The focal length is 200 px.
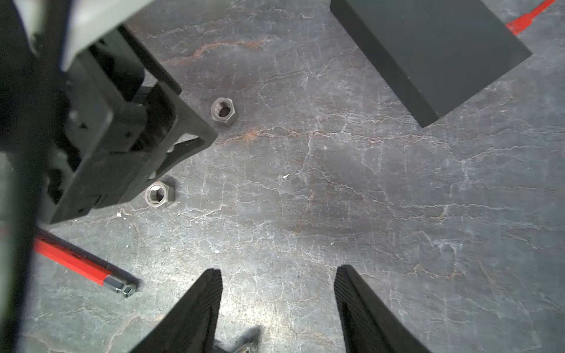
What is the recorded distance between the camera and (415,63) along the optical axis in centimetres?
18.1

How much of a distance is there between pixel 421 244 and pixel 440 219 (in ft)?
0.094

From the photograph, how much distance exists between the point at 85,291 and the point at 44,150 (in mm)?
190

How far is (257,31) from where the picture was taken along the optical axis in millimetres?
227

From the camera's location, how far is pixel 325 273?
0.183 metres

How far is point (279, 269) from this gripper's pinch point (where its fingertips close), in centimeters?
9.8

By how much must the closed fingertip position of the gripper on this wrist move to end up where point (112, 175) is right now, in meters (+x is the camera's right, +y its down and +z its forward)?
(-0.078, -0.049, -0.003)

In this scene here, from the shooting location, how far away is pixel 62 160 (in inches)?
3.15

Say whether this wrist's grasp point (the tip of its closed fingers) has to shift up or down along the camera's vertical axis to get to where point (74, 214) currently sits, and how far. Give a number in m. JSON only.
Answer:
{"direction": "up", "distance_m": 0.032}

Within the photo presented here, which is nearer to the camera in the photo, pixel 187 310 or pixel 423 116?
pixel 187 310

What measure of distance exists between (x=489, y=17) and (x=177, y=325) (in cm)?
31.3

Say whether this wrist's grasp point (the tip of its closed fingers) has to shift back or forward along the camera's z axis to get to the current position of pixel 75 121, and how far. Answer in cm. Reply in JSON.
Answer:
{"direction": "back", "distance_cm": 2.0}

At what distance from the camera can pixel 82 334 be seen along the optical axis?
0.189 meters

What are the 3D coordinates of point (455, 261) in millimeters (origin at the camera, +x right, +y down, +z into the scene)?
(159, 75, 177)

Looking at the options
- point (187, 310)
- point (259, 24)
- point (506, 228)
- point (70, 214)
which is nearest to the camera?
point (187, 310)

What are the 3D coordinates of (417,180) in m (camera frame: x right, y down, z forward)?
(0.134, 0.008, 0.190)

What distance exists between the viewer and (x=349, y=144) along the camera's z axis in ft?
0.656

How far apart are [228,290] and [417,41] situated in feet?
0.919

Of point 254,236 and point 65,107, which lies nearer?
point 65,107

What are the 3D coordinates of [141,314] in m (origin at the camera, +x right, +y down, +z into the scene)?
(-0.130, 0.126, 0.188)

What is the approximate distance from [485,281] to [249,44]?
0.315 metres

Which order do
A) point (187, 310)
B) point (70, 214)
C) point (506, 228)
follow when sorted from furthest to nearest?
1. point (506, 228)
2. point (70, 214)
3. point (187, 310)

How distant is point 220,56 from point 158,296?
0.242 m

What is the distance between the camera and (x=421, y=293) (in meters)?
0.175

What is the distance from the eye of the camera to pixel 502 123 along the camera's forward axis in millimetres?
192

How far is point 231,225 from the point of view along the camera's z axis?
0.641 feet
